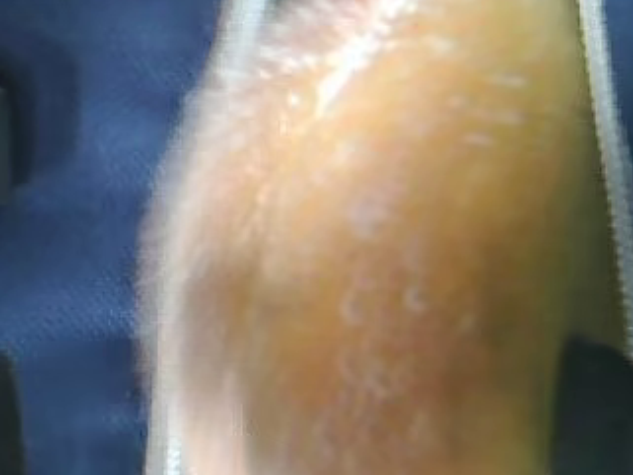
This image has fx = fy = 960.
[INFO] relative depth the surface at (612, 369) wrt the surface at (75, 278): -4.7 centimeters
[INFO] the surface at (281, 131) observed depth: 12.3 centimeters
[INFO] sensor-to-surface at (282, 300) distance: 12.0 centimeters
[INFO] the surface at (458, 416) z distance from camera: 11.6 centimeters
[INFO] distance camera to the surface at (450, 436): 11.6 centimeters
